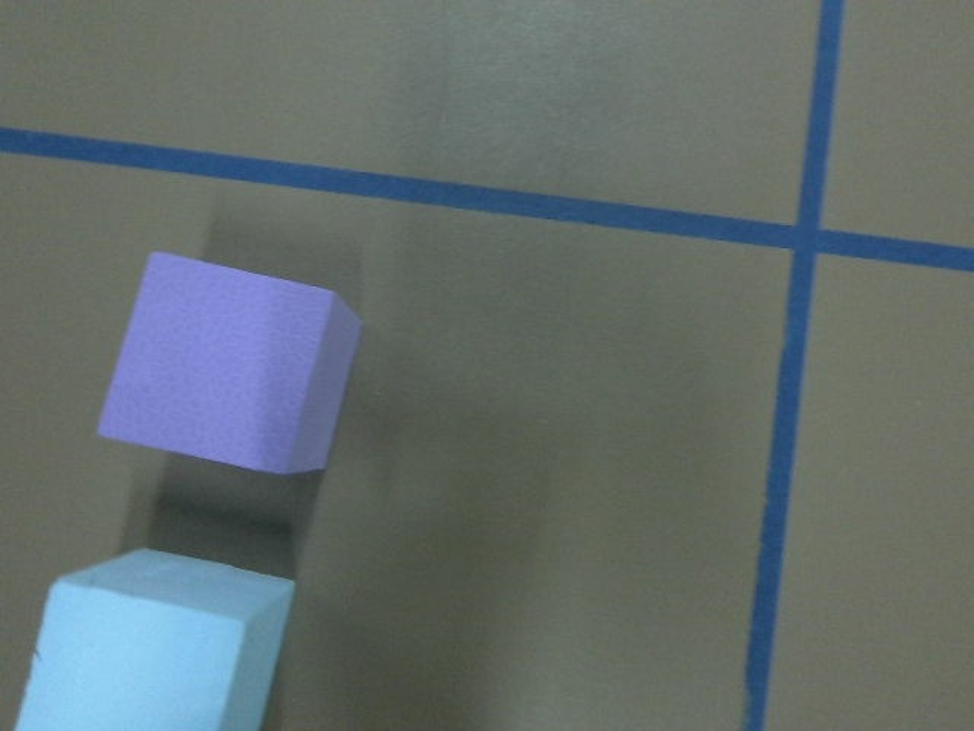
**Quick check: width of the purple block near 230,364?**
74 mm

**Find the distance between the purple block near 230,364 and the blue block near 154,648.**
88 mm

**please estimate depth for the purple block near 230,364**
220 mm

